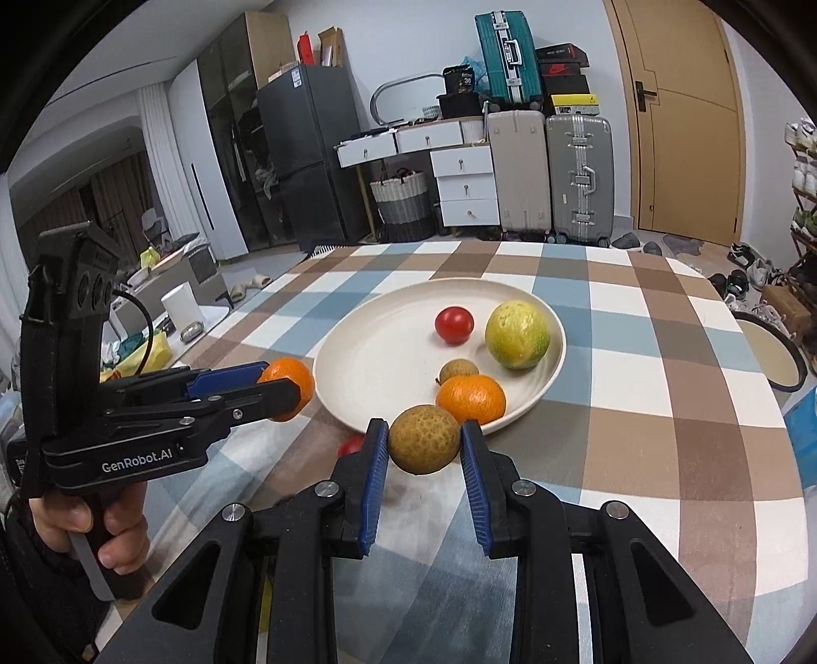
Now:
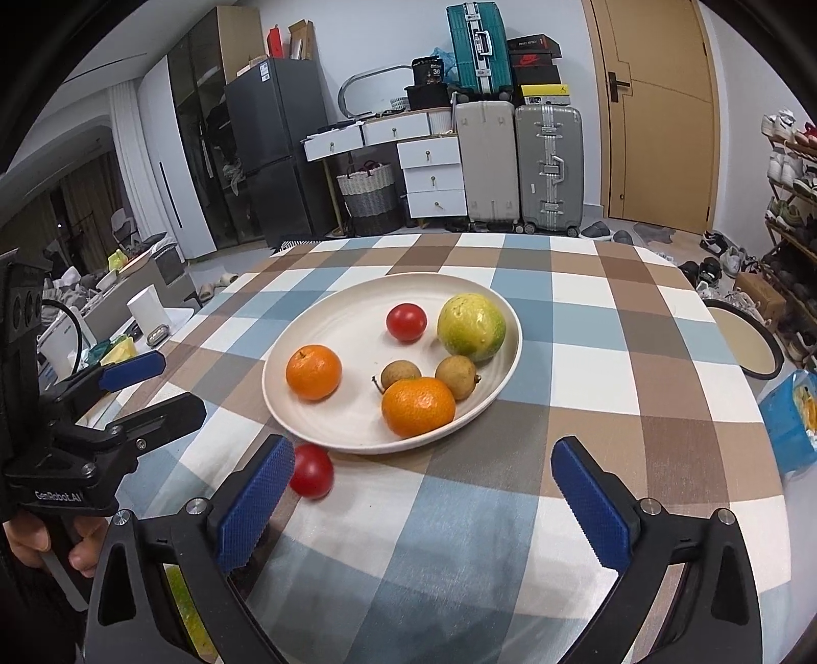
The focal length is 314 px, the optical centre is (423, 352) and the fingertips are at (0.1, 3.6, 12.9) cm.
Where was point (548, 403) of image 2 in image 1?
[588, 404]
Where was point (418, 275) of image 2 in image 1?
[462, 280]
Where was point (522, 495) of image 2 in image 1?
[566, 488]
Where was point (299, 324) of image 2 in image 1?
[347, 323]
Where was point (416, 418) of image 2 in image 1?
[471, 411]
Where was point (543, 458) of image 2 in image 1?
[585, 454]
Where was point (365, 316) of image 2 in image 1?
[412, 318]
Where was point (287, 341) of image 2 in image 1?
[336, 339]
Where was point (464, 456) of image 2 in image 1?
[513, 450]
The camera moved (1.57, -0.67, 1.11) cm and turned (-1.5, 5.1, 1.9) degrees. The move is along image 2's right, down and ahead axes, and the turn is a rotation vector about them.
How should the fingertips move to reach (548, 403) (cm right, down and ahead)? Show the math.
Same point in image 1: (588, 404)
Lens distortion: too large to triangulate
Depth ≈ 19.0 cm
Right of the camera ≈ 8.1 cm
Down from the camera ≈ 3.3 cm
Offset = (right, down, depth) - fingertips = (8.1, 3.3, 19.0) - (0.1, 3.6, 12.9) = (8.0, -0.3, 6.1) cm
Is that point where the fingertips would close? no
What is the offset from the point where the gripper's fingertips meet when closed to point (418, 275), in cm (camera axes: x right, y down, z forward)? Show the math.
Same point in image 1: (462, 280)
Lens distortion: too large to triangulate
Depth ≈ 30.1 cm
Right of the camera = (x - centre x) × depth / focal length = (418 - 423) × 30.1 / 314 = -0.5 cm
Down from the camera = (y - centre y) × depth / focal length = (275 - 352) × 30.1 / 314 = -7.4 cm
Offset = (right, down, depth) - fingertips = (-0.5, -7.4, 30.1) - (0.1, 3.6, 12.9) = (-0.6, -11.0, 17.2) cm
Is that point where the fingertips would close? no
